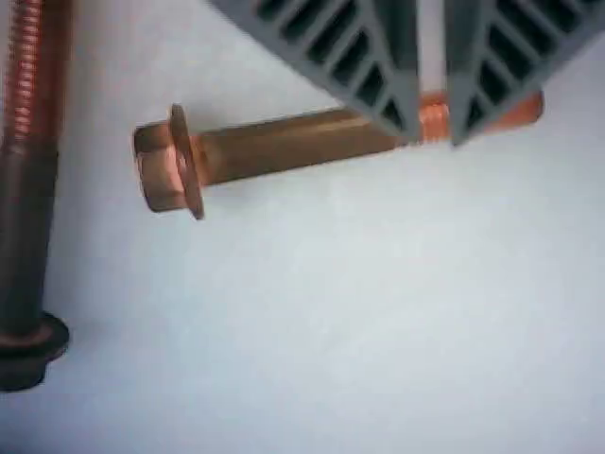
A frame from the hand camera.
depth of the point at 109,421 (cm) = 18.1
